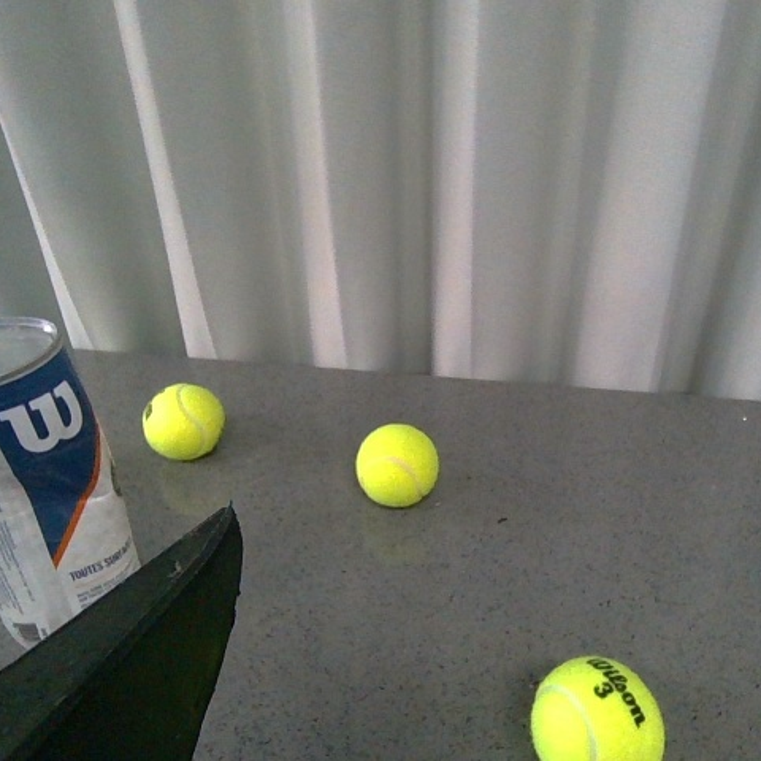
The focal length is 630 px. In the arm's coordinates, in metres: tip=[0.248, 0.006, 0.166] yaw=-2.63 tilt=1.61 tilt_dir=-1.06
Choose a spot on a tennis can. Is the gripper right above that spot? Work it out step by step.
Tennis can: at (32, 478)
Where the gripper would land: below the picture
Error right in the picture ≈ -0.201 m
Error up in the picture ≈ 0.160 m
Picture right, in the arm's axes = (cos(yaw), sin(yaw)) = (cos(-2.63), sin(-2.63)) = (-0.872, -0.490)
Picture up, in the arm's axes = (-sin(yaw), cos(yaw)) = (0.490, -0.872)
Move = error right × picture right + error up × picture up = -0.201 × (-0.872, -0.490) + 0.160 × (0.490, -0.872) = (0.254, -0.041) m
Target = tip + move = (0.248, 0.006) + (0.254, -0.041) = (0.502, -0.035) m
Length of the move = √(0.254² + (-0.041)²) = 0.257 m
Lined up (within 0.02 m)? 0.257 ≥ 0.02, so no
